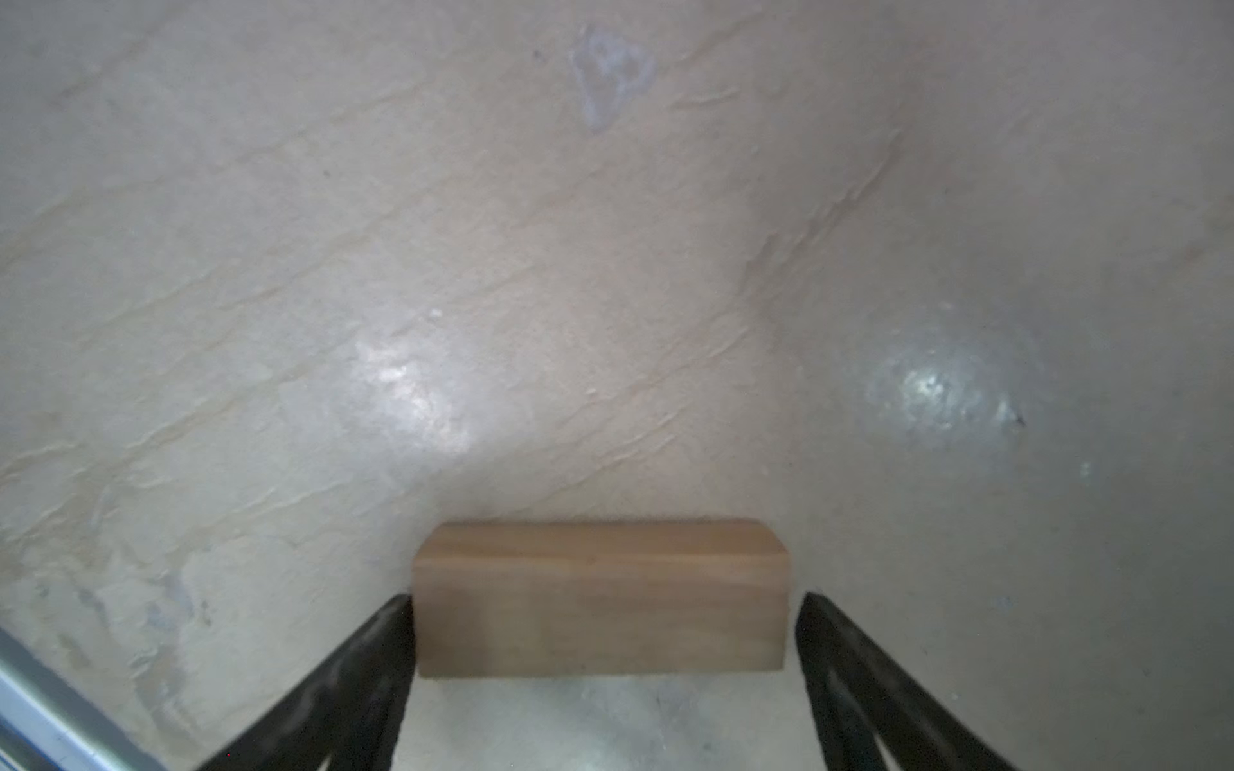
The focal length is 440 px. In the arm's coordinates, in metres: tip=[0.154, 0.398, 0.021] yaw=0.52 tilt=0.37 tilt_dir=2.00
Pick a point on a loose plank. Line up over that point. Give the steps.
Loose plank: pixel (601, 567)
Where the gripper would land: (605, 627)
Gap right in the picture ≈ -0.001 m
Gap up in the picture ≈ 0.018 m
Picture right, in the arm's axes = (cos(yaw), sin(yaw)) = (cos(0.52), sin(0.52)) = (0.868, 0.497)
Picture up, in the arm's axes = (-sin(yaw), cos(yaw)) = (-0.497, 0.868)
Move = gap right · picture right + gap up · picture up = -0.001 · (0.868, 0.497) + 0.018 · (-0.497, 0.868) = (-0.010, 0.015) m
Target = tip + move = (0.154, 0.398) + (-0.010, 0.015) = (0.144, 0.413) m
Length of the move = √((-0.010)² + 0.015²) = 0.018 m
Lined up before moving (within 0.02 m)? 0.018 < 0.02, so yes
